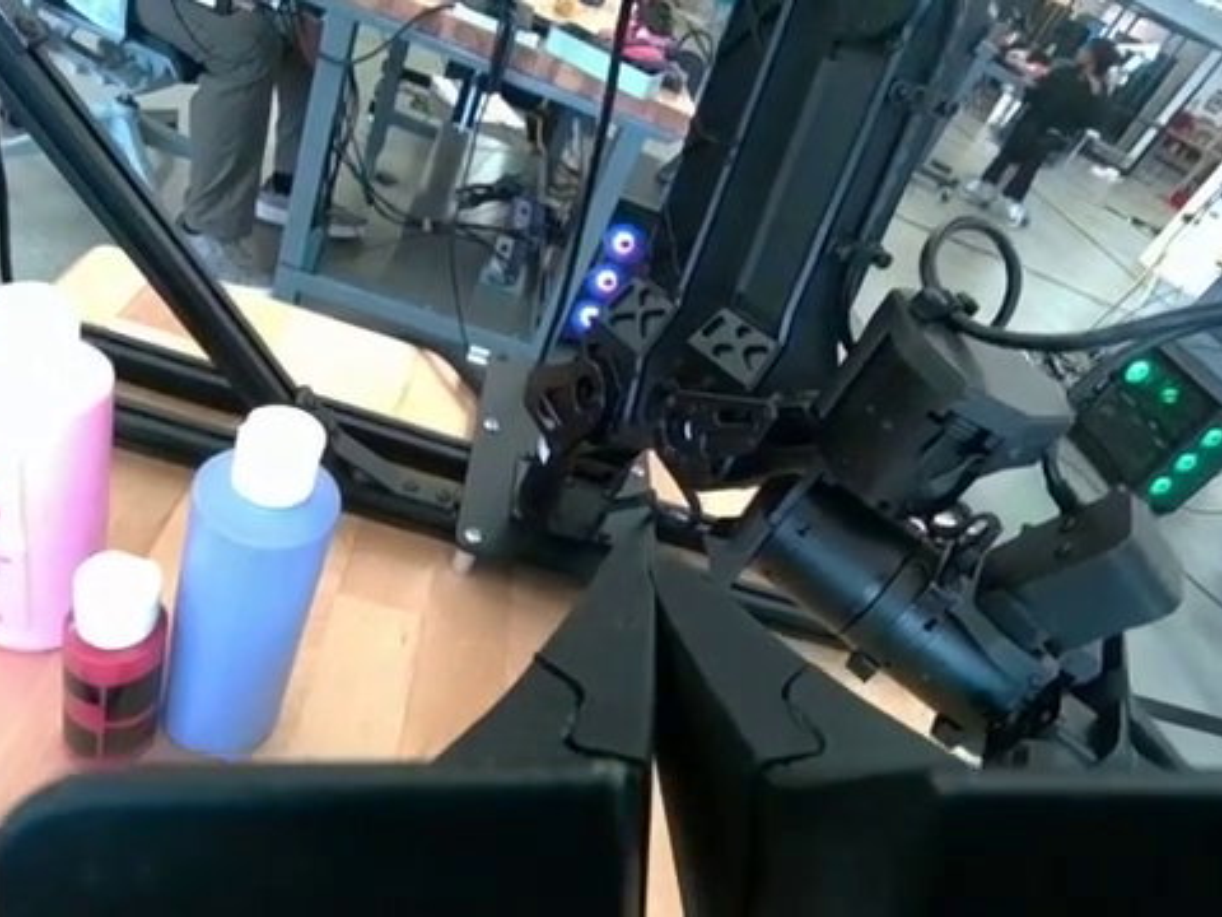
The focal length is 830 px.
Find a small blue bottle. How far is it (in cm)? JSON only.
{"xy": [263, 518], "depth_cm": 27.3}
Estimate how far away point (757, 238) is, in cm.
34.9
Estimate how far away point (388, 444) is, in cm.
51.3
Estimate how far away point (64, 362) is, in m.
0.28
